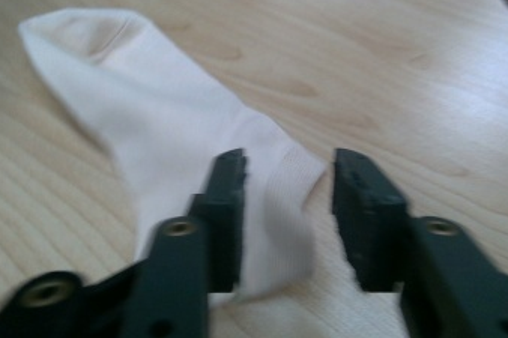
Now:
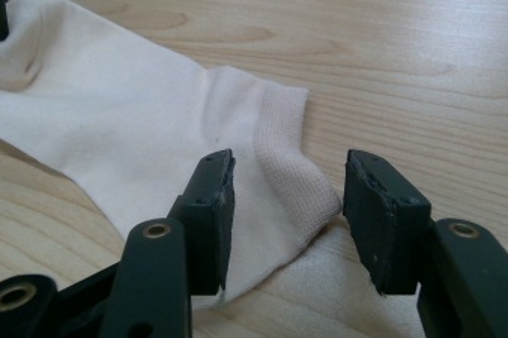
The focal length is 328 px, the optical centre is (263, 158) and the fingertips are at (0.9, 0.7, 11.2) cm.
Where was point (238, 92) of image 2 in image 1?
[268, 136]
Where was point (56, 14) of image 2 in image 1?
[134, 28]
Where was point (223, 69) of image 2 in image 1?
[260, 116]
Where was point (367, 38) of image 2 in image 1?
[398, 121]
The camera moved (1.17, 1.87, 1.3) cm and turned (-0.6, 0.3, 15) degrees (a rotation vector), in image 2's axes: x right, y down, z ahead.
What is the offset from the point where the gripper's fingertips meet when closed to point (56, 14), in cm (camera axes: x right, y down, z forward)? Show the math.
Match in image 1: (134, 28)
Lens distortion: small
Without the rotation = (134, 28) rotated by (0.6, -0.3, -15) degrees = (102, 62)
Parallax in y = 62 - 14 = 48 px
Pixels from centre = 62 - 158 = -96 px
Depth = (focal length * move down - pixels from centre * move ahead) / parallax = (328 * 1.87 - (-96) * 1.3) / 48 = (613.36 - (-124.8)) / 48 = 738.16 / 48 = 15.4 cm
Right of the camera: about -9.9 cm
Down from the camera: about -6.9 cm
Offset = (right, down, depth) - fingertips = (-9.9, -6.9, 15.4) - (0.9, 0.7, 11.2) = (-10.8, -7.6, 4.2) cm
Between the fingers? no
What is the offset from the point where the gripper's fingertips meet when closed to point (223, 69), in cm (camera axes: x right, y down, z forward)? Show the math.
Match in image 1: (260, 116)
Lens distortion: small
Without the rotation = (260, 116) rotated by (0.6, -0.3, -15) degrees = (247, 115)
Parallax in y = 115 - 69 = 46 px
Pixels from centre = 115 - 158 = -43 px
Depth = (focal length * move down - pixels from centre * move ahead) / parallax = (328 * 1.87 - (-43) * 1.3) / 46 = (613.36 - (-55.9)) / 46 = 669.26 / 46 = 14.5 cm
Right of the camera = (x - centre x) * depth / focal length = (223 - 263) * 14.5 / 328 = -1.8 cm
Down from the camera = (y - centre y) * depth / focal length = (69 - 158) * 14.5 / 328 = -3.9 cm
Offset = (right, down, depth) - fingertips = (-1.8, -3.9, 14.5) - (0.9, 0.7, 11.2) = (-2.7, -4.6, 3.3) cm
Between the fingers? no
